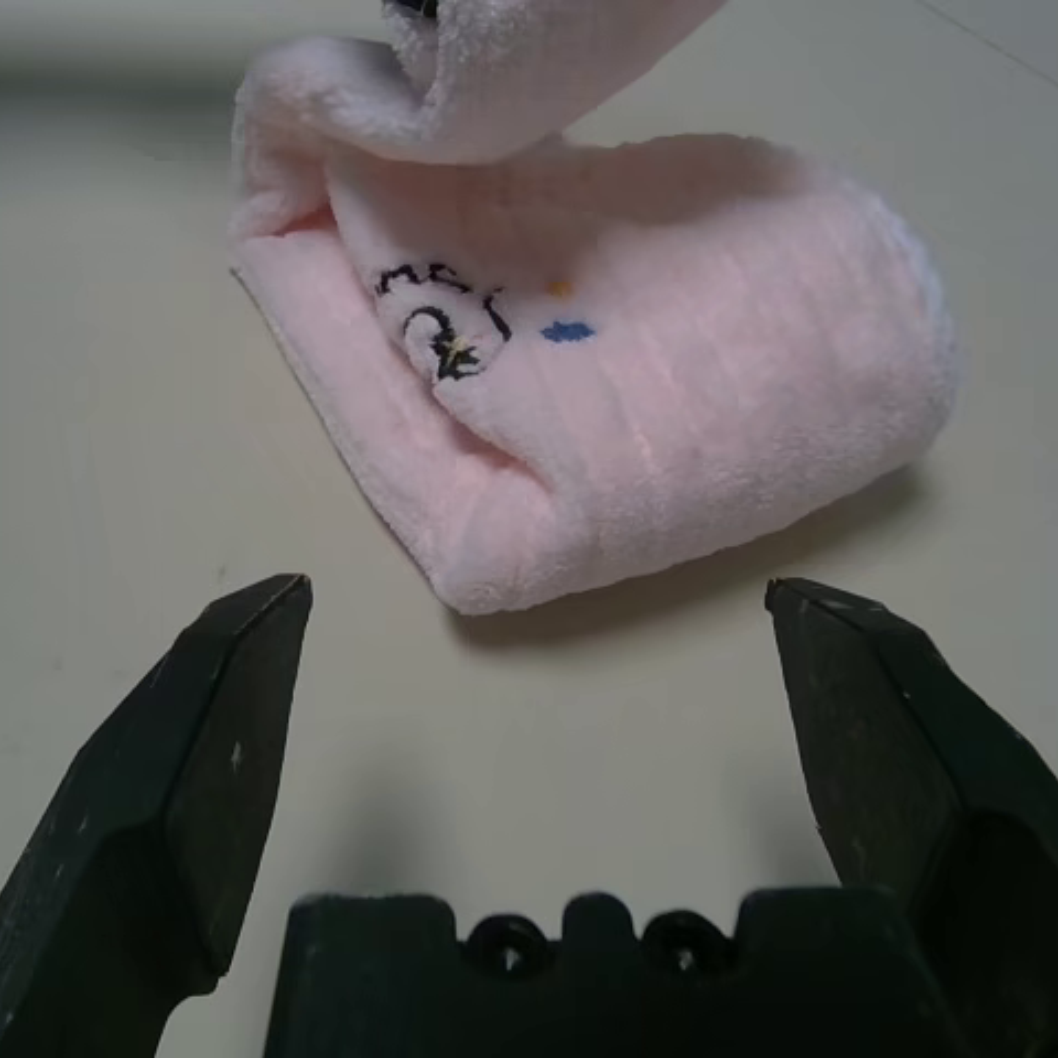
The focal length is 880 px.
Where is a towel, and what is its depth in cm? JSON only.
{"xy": [629, 391], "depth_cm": 18.9}
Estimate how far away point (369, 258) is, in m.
0.220
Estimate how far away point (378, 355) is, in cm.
21.0
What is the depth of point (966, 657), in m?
0.191
